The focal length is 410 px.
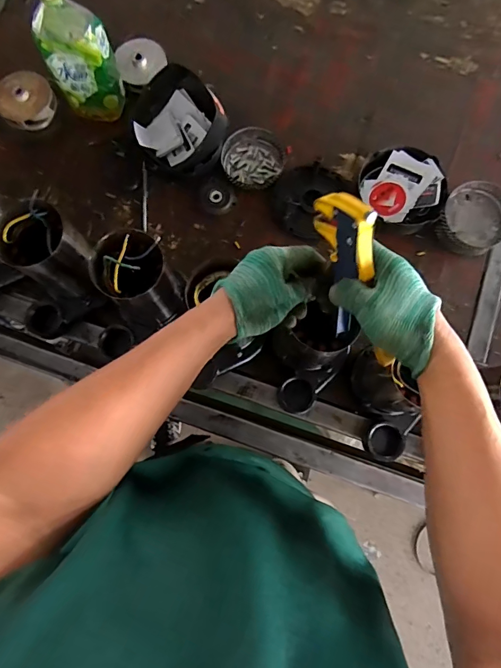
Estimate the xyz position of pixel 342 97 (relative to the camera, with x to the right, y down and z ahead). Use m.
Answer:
(0.165, -0.425, 0.733)

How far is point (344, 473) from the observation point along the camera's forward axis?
61.6 cm

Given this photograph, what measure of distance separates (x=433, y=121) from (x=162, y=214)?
1.659ft

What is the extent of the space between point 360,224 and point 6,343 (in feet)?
1.909

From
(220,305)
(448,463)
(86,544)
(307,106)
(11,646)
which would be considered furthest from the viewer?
(307,106)

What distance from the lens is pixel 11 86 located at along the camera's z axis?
25.84 inches

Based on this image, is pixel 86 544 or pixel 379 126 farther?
pixel 379 126

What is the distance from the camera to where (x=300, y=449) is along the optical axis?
0.619 metres

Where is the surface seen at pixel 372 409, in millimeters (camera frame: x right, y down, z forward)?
(184, 114, 619)

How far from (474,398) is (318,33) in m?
0.730

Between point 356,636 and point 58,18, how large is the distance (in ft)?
2.630

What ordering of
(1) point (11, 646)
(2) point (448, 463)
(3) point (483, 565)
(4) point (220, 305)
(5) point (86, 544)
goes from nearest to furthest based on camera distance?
(1) point (11, 646), (5) point (86, 544), (3) point (483, 565), (2) point (448, 463), (4) point (220, 305)

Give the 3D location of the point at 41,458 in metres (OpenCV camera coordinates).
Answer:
(-0.156, 0.093, 0.307)

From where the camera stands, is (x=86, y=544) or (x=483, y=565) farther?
(x=483, y=565)

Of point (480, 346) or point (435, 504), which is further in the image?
point (480, 346)

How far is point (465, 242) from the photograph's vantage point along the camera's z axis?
65.8cm

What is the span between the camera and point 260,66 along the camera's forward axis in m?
0.771

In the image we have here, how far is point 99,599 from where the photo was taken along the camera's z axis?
22.5 cm

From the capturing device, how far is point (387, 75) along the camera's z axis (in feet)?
2.441

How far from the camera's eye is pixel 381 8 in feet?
2.556

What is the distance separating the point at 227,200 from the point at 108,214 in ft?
0.669

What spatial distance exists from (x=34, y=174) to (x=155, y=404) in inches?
23.13

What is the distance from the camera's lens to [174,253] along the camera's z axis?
0.692 meters
